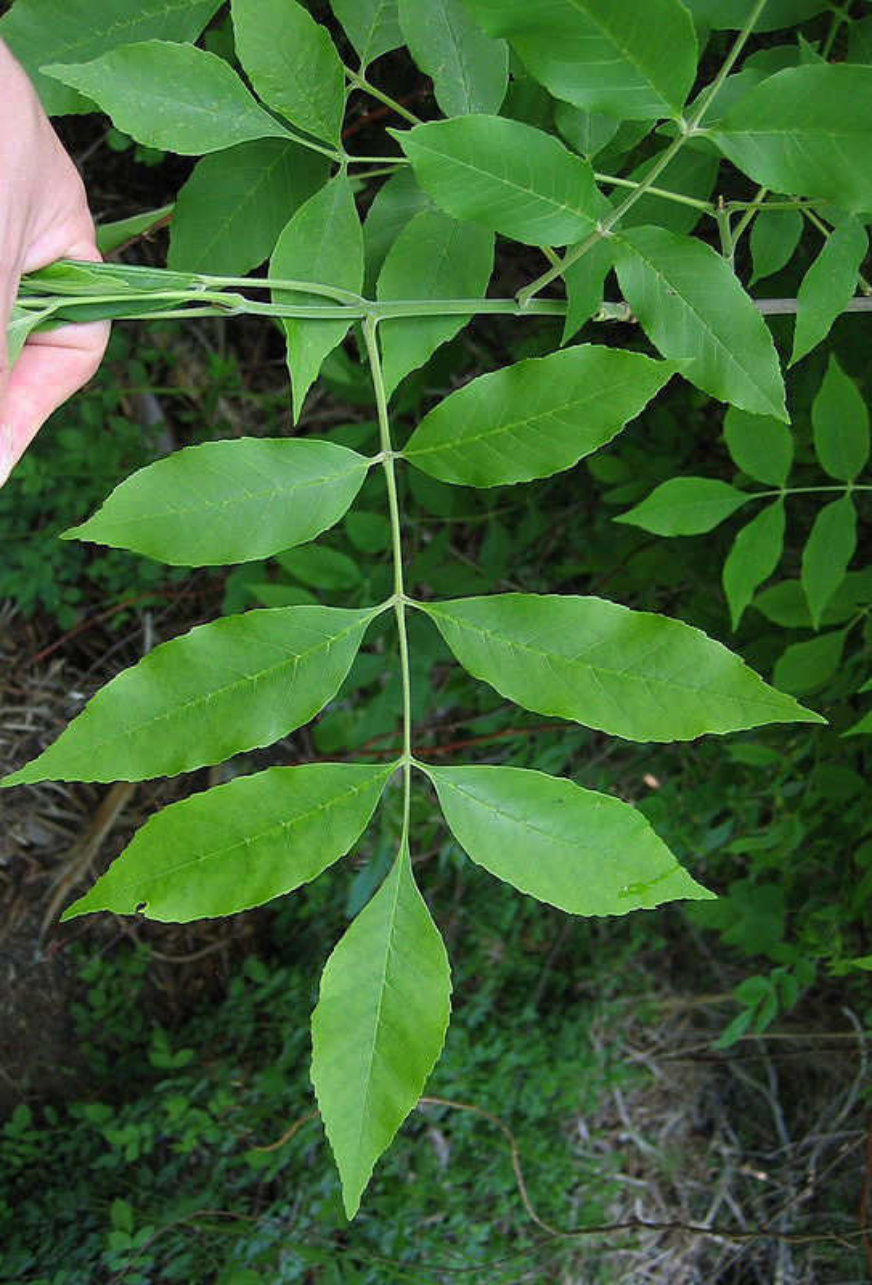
**Question:** From end to end, how long is the green stem at 395,550?
**Answer:** 5.4 inches

**Question:** Please tell me how long the green leaflet at 607,667 is.
**Answer:** 3.9 inches

**Question:** What is the Euclidean distance between the green stem at 395,550 and the green leaflet at 607,667?
**Answer:** 2.7 inches

